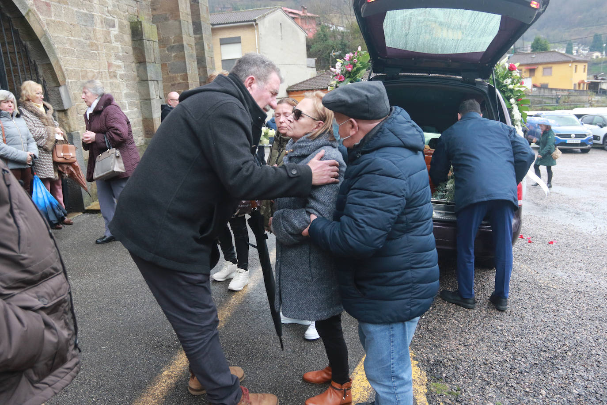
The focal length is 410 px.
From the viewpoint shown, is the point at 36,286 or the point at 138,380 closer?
the point at 36,286

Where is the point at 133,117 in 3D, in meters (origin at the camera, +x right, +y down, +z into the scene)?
(-3.43, -1.71, 8.23)

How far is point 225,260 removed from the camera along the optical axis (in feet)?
13.8

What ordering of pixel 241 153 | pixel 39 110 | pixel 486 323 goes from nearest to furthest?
pixel 241 153, pixel 486 323, pixel 39 110

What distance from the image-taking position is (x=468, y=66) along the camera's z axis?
416 centimetres

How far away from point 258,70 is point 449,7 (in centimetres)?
193

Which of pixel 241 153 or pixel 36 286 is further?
pixel 241 153

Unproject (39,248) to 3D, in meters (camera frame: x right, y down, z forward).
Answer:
(-0.92, 0.16, 1.42)

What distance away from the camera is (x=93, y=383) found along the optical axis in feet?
8.61

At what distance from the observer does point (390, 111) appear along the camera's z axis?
7.00 feet

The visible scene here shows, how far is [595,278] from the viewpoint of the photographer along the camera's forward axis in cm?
432

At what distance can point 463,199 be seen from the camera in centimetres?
352

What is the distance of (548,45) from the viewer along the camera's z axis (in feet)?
218

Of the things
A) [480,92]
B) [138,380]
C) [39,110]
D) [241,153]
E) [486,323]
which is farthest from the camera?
[39,110]

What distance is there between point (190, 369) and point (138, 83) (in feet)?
23.5

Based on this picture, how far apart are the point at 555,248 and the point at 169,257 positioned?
5.22 metres

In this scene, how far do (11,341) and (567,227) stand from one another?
706cm

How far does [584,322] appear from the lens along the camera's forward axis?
342 centimetres

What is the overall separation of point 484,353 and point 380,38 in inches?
114

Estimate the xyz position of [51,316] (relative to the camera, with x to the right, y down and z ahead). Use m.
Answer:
(-0.92, 0.42, 1.49)

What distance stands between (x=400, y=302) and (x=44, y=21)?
6876mm

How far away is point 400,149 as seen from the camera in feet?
6.17

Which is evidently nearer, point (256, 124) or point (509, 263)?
point (256, 124)
